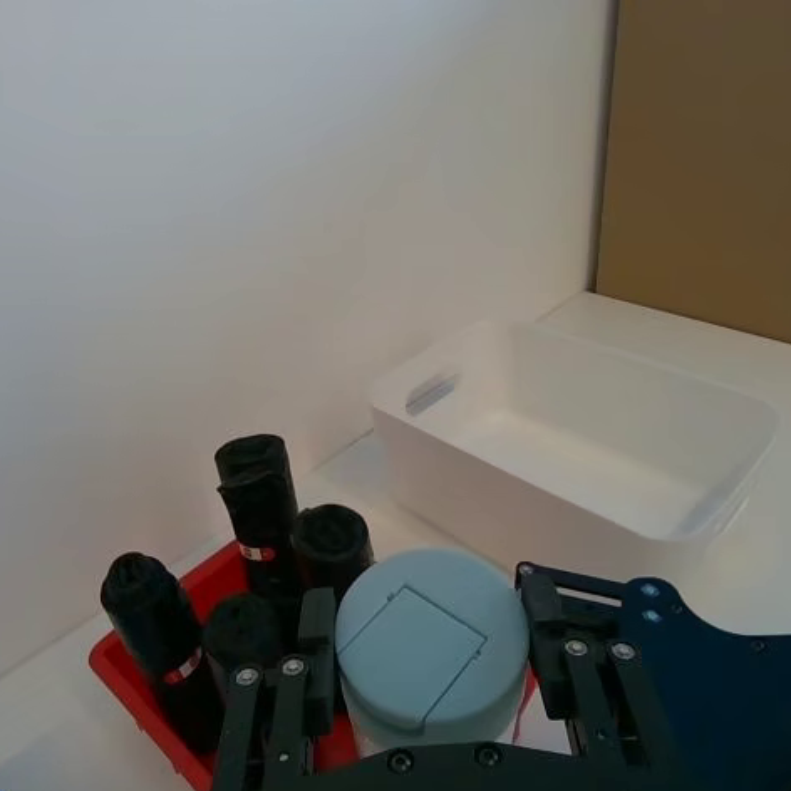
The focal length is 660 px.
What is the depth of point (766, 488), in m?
0.582
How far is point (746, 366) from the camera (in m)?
0.739
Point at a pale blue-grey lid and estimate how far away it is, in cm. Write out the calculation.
Location: (433, 654)
Edges: (337, 656), (528, 636)
Apparent span = sqrt((528 - 337)**2 + (656 - 636)**2) = 192 px
True span ~ 4.8 cm
Depth = focal length * true span / apparent span = 660 * 4.8 / 192 = 16.5 cm
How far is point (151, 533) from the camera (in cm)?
53.8
